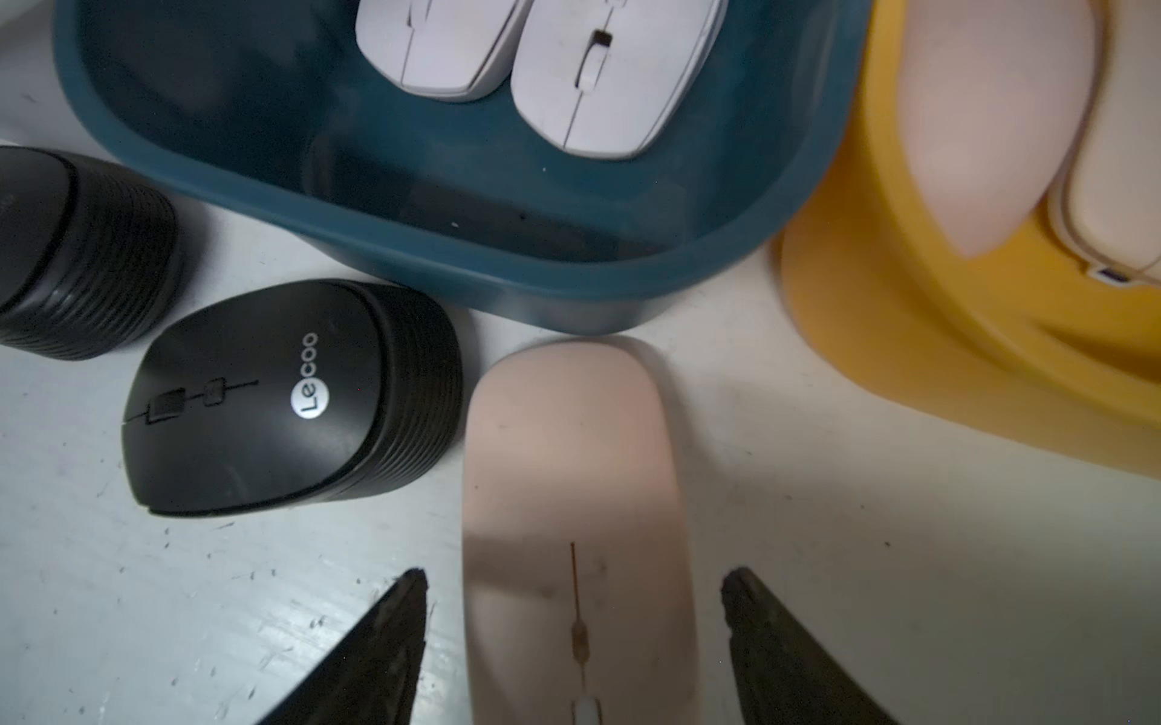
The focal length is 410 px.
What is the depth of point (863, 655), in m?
0.11
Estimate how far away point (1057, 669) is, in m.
0.11
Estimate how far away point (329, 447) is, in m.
0.10
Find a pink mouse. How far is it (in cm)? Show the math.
Pixel: (565, 451)
Endpoints: (462, 542), (686, 530)
Span in pixels = √((686 - 462)² + (542 - 530)²) = 224 px
Physical span ≈ 5.5 cm
Distance = focal length · physical span / span in pixels = 410 · 5.5 / 224 = 10.1 cm
